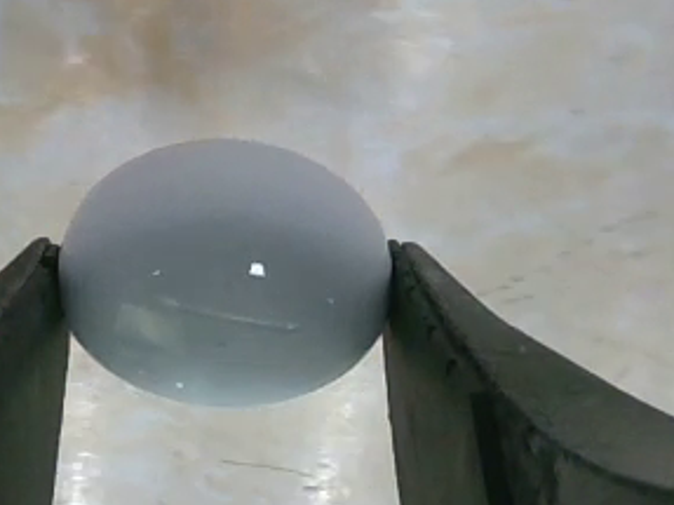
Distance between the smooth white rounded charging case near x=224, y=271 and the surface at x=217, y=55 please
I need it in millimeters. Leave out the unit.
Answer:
70
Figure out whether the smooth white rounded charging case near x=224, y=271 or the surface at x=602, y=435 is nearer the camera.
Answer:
surface at x=602, y=435
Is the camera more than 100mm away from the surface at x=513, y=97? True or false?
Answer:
True.
